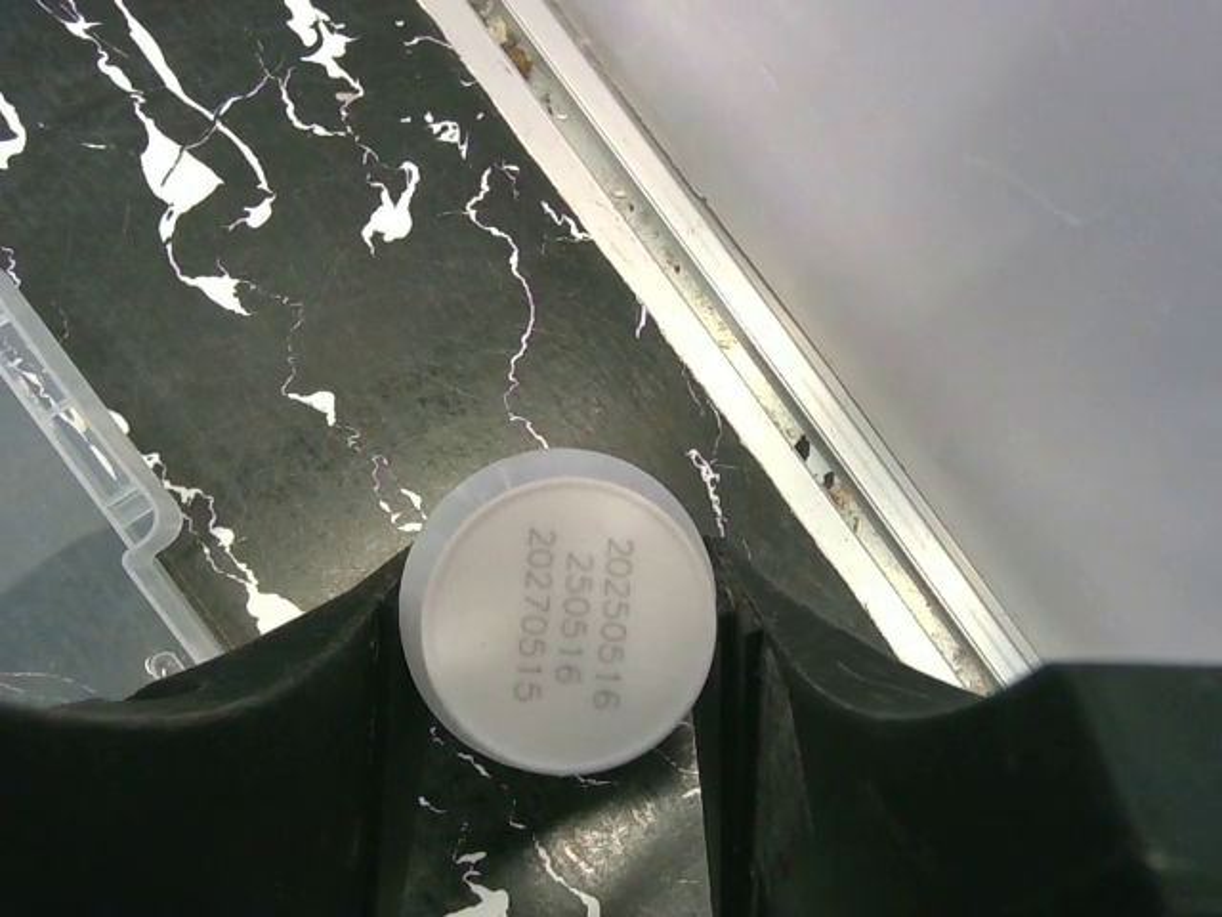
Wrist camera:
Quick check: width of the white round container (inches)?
1.7 inches.
